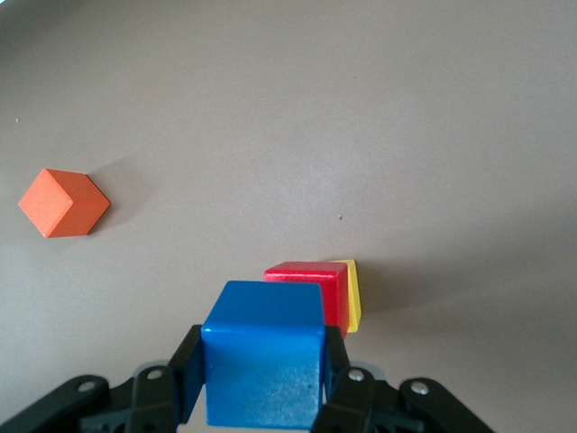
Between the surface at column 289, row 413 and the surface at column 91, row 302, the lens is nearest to the surface at column 289, row 413.
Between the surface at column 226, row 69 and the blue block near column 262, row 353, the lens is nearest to the blue block near column 262, row 353.
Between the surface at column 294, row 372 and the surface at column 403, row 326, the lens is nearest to the surface at column 294, row 372.
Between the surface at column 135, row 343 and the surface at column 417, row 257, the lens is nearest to the surface at column 417, row 257.
